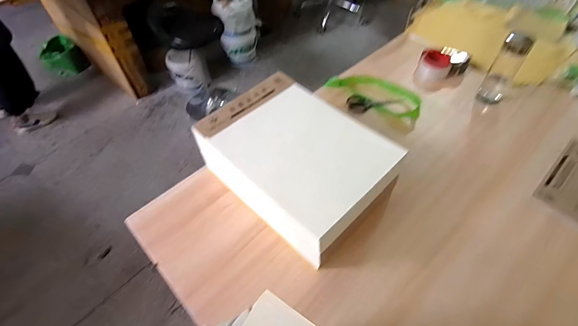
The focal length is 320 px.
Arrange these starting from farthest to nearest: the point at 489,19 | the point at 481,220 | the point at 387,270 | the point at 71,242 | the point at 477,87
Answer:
the point at 71,242 → the point at 489,19 → the point at 477,87 → the point at 481,220 → the point at 387,270

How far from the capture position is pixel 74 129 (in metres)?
1.993

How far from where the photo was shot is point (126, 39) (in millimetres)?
1859

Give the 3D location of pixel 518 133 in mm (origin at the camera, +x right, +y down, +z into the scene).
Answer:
(604, -78, 840)

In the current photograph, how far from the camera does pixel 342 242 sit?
66.1cm

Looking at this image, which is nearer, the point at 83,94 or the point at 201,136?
the point at 201,136

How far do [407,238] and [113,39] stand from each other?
1917 mm

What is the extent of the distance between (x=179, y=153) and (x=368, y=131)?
54.53 inches

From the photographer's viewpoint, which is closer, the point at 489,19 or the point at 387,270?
the point at 387,270

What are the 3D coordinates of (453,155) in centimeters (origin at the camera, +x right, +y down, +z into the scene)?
(41.7, -1.8, 81.0)

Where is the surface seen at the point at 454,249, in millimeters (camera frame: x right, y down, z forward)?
(347, 181, 668)

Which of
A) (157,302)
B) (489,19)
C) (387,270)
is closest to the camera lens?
(387,270)

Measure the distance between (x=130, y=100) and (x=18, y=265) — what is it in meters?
1.084

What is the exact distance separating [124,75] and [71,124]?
1.497 feet

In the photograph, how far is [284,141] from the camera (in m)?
0.686

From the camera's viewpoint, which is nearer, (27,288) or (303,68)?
(27,288)

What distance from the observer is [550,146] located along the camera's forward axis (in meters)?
0.792

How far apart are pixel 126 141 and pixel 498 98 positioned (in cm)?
185.8

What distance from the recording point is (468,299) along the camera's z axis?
0.594 m

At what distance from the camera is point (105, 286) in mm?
1414

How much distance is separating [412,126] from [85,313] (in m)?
1.467

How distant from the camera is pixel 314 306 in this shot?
0.595 metres

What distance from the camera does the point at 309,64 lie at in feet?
7.395
